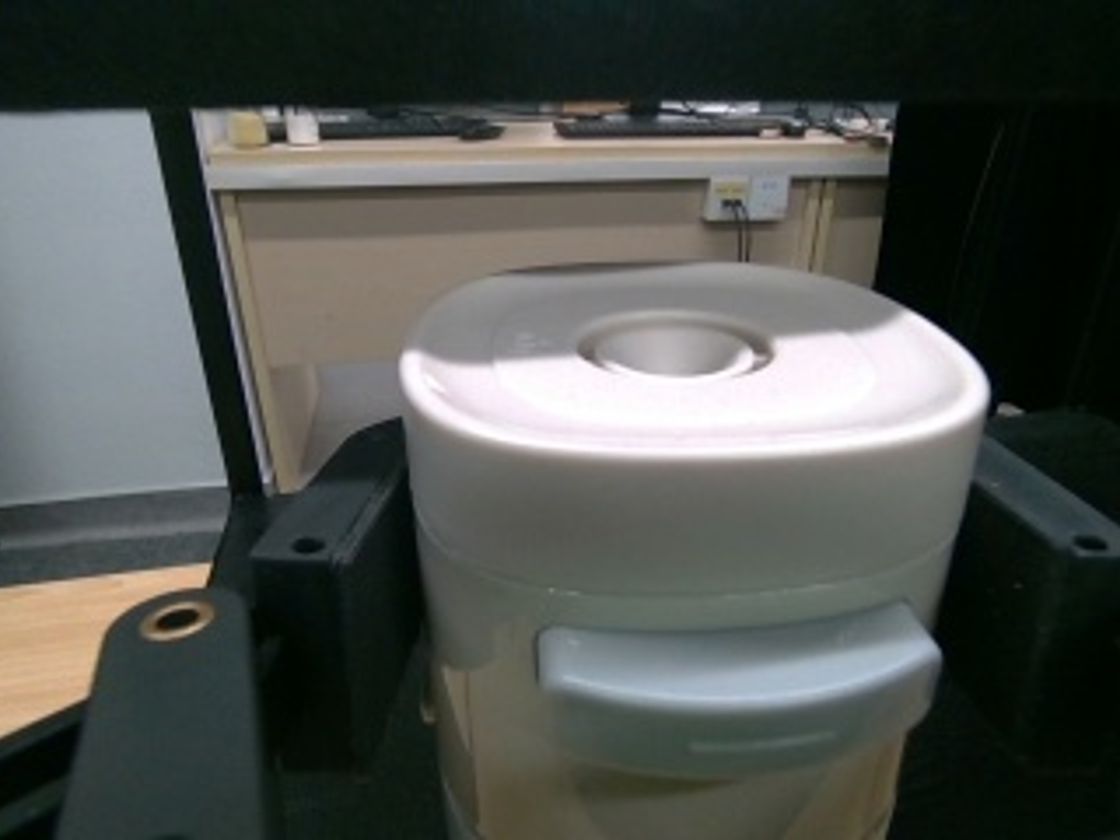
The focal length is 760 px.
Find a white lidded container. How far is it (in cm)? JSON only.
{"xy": [691, 526], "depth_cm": 6.4}
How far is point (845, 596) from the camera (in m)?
0.069
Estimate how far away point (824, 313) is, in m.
0.091
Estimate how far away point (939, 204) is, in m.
1.425
